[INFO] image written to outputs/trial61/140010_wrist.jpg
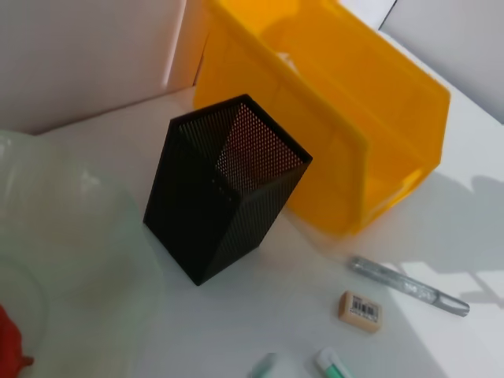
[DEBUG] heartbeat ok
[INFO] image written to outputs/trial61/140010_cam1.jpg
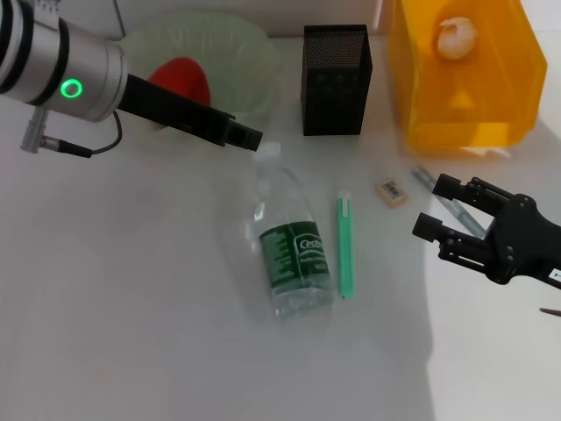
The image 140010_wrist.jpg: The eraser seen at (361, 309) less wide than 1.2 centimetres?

no

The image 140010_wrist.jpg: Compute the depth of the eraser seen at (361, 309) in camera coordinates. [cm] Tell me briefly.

The depth is 38.5 centimetres.

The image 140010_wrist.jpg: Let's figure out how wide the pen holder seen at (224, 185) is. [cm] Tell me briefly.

It measures about 12.9 centimetres.

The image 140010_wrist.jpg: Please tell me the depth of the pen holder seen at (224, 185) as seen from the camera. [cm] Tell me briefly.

It's 29.1 centimetres away.

